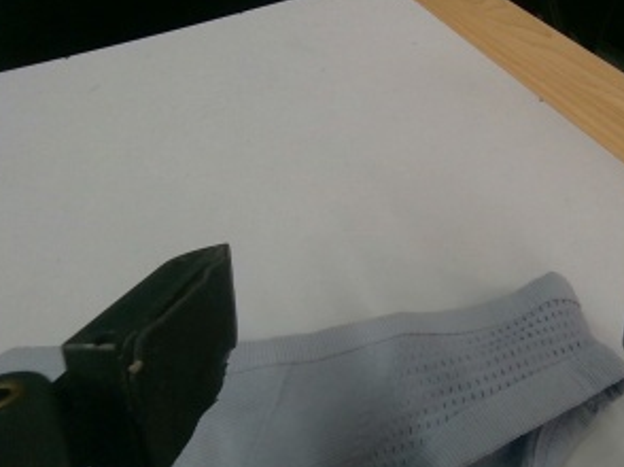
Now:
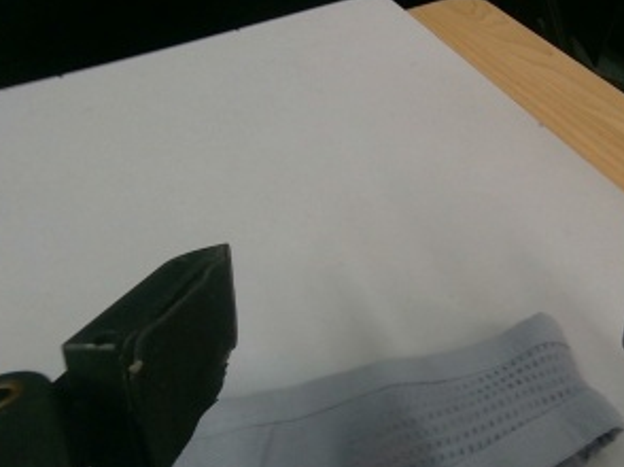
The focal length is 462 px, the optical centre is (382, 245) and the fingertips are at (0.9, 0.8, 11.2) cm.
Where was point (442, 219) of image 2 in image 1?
[445, 188]
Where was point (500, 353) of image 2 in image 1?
[512, 309]
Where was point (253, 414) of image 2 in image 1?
[272, 356]
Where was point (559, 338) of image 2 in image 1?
[569, 295]
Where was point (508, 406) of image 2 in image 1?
[519, 357]
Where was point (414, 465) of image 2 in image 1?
[427, 409]
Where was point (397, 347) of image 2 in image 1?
[407, 302]
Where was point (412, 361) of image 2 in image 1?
[424, 315]
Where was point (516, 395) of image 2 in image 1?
[527, 347]
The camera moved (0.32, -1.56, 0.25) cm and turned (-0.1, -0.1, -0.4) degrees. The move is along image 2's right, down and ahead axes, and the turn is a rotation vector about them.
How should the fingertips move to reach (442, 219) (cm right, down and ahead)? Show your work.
Same point in image 1: (445, 188)
Lens distortion: small
Without the rotation = (445, 188) rotated by (0.1, 0.1, 0.4) degrees = (446, 188)
Parallax in y = 188 - 219 = -31 px
Pixels from centre = 188 - 245 = -57 px
Depth = (focal length × move down - pixels from centre × move ahead) / parallax = (462 × (-1.56) - (-57) × 0.25) / (-31) = (-720.72 - (-14.25)) / (-31) = -706.47 / (-31) = 22.8 cm
Right of the camera = (x - centre x) × depth / focal length = (442 - 382) × 22.8 / 462 = 3.0 cm
Down from the camera = (y - centre y) × depth / focal length = (219 - 245) × 22.8 / 462 = -1.3 cm
From the fingertips = (right, down, depth) - fingertips = (3.0, -1.3, 22.8) - (0.9, 0.8, 11.2) = (2.1, -2.1, 11.6) cm
Between the fingers? no
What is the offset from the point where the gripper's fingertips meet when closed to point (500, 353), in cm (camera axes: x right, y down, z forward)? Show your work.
Same point in image 1: (512, 309)
Lens distortion: small
Without the rotation = (512, 309) rotated by (0.1, 0.1, 0.4) degrees = (512, 309)
Parallax in y = 309 - 353 = -44 px
Pixels from centre = 309 - 245 = 64 px
Depth = (focal length × move down - pixels from centre × move ahead) / parallax = (462 × (-1.56) - 64 × 0.25) / (-44) = (-720.72 - 16) / (-44) = -736.72 / (-44) = 16.7 cm
Right of the camera = (x - centre x) × depth / focal length = (500 - 382) × 16.7 / 462 = 4.3 cm
Down from the camera = (y - centre y) × depth / focal length = (353 - 245) × 16.7 / 462 = 3.9 cm
From the fingertips = (right, down, depth) - fingertips = (4.3, 3.9, 16.7) - (0.9, 0.8, 11.2) = (3.4, 3.1, 5.5) cm
Between the fingers? no
